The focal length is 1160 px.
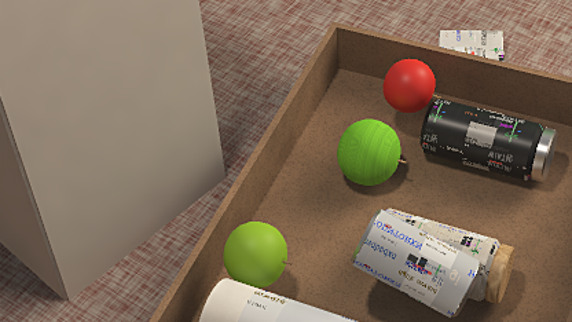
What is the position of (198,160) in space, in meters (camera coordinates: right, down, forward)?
(-0.103, -0.001, 1.369)

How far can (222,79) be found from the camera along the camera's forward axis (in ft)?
5.09

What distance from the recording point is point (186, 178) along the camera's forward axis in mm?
1369

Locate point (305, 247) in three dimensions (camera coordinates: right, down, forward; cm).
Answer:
(2.3, 9.9, 134.7)

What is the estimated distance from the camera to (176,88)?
4.165ft

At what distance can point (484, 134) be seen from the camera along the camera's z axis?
1361 mm

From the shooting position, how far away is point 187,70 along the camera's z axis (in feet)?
4.16

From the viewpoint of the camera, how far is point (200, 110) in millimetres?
1322

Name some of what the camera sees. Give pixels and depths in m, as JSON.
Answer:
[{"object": "jar", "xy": [488, 141], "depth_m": 1.359}, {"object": "can", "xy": [417, 263], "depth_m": 1.183}]

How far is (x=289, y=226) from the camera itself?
4.491 ft

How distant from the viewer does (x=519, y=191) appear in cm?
138.3

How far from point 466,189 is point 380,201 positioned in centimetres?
10.4
